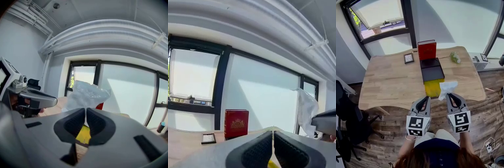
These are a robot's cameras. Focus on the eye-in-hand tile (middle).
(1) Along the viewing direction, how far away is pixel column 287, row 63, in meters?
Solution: About 1.362 m from the camera.
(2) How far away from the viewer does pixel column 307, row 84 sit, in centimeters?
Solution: 181.4 cm from the camera.
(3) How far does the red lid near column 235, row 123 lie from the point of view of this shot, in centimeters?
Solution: The camera is 56.1 cm from the red lid near column 235, row 123.
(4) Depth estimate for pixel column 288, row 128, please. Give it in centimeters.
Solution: Looks like 150.8 cm.
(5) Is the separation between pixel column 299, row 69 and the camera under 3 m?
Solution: yes
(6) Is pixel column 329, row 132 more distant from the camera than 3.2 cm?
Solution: yes
